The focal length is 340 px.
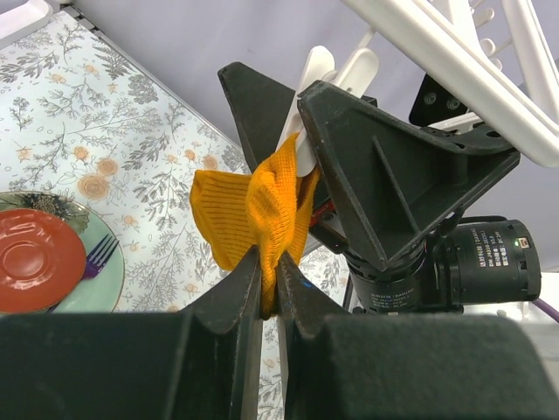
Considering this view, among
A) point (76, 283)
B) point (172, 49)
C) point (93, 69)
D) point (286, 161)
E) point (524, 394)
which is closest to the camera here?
point (524, 394)

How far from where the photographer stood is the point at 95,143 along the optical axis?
0.507 metres

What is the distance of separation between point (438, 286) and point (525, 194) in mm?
488

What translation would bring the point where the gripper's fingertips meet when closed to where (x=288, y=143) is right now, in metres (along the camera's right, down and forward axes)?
(0.008, -0.045, -0.015)

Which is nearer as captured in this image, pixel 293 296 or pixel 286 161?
pixel 293 296

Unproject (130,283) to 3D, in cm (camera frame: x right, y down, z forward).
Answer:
(-18.8, 9.4, 45.2)

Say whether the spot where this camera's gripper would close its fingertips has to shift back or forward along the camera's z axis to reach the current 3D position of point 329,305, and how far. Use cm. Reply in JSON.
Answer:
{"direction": "back", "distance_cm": 6.6}

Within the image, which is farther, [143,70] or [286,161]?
[143,70]

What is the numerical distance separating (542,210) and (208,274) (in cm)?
59.8

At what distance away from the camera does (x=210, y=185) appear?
15.1 cm

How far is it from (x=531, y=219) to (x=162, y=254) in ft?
2.145

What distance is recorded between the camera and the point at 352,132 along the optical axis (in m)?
0.128

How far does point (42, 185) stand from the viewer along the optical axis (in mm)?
439

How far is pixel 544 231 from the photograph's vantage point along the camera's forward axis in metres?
0.634

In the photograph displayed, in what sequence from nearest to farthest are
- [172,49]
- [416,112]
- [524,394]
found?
[524,394], [416,112], [172,49]

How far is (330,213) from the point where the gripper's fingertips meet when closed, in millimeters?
57

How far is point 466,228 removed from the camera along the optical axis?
0.237 meters

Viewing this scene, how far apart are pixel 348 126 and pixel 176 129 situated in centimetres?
53.5

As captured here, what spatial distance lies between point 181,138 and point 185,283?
25.9 cm

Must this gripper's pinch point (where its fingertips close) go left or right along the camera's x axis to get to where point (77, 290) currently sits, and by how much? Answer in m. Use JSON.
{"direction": "left", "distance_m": 0.230}

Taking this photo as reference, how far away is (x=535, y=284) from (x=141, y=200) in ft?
1.553

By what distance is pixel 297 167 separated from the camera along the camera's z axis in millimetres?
137

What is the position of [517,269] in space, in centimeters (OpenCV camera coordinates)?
(15.8, 3.7, 21.9)

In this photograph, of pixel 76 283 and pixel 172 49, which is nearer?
pixel 76 283

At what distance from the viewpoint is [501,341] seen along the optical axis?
1.26 inches

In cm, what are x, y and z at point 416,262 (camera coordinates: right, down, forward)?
(9.6, 3.3, 22.9)

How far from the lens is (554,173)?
1.827 feet
